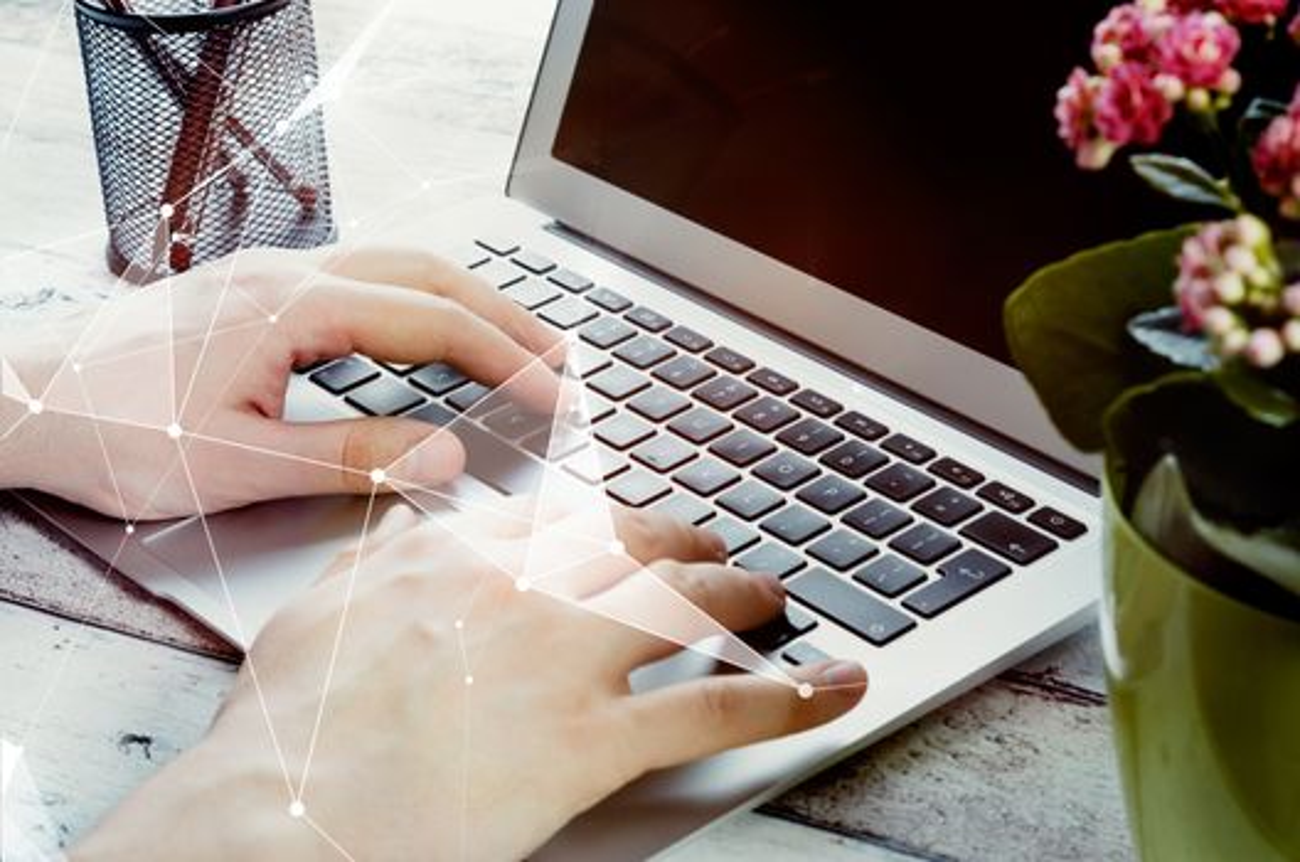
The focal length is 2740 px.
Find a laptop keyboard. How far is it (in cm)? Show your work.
Location: (734, 461)
Endpoints: (306, 373), (1015, 572)
Apparent size = √((1015 - 306)² + (572 - 373)²) = 736 px
Actual size ≈ 23.1 cm
Distance = focal length · actual size / apparent size = 2740 · 23.1 / 736 = 86.0 cm
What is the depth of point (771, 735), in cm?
74.1
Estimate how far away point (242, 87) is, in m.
0.991
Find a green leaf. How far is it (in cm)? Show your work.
Location: (1091, 328)
Endpoints: (1047, 412), (1146, 235)
Apparent size = √((1146 - 1047)² + (412 - 235)²) = 203 px
Actual size ≈ 4.6 cm
Distance = focal length · actual size / apparent size = 2740 · 4.6 / 203 = 62.1 cm
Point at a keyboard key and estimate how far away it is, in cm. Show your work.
Location: (850, 607)
Endpoints: (794, 580), (904, 631)
Apparent size = √((904 - 794)² + (631 - 580)²) = 121 px
Actual size ≈ 3.5 cm
Distance = focal length · actual size / apparent size = 2740 · 3.5 / 121 = 79.3 cm
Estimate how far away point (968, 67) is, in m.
0.889
